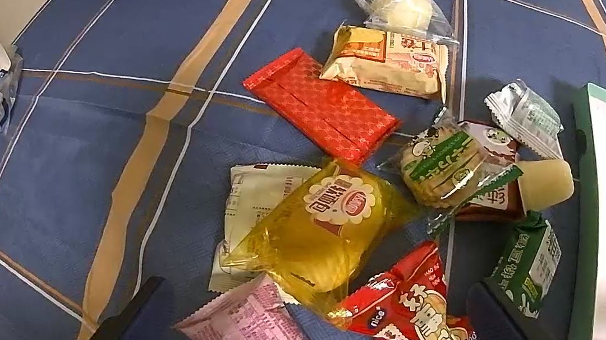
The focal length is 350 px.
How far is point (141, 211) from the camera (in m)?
0.23
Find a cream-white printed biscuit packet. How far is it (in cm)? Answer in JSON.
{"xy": [260, 187], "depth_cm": 21.4}
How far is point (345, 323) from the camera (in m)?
0.16
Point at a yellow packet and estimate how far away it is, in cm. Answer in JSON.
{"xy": [316, 240], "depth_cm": 16.6}
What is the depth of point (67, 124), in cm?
26.8
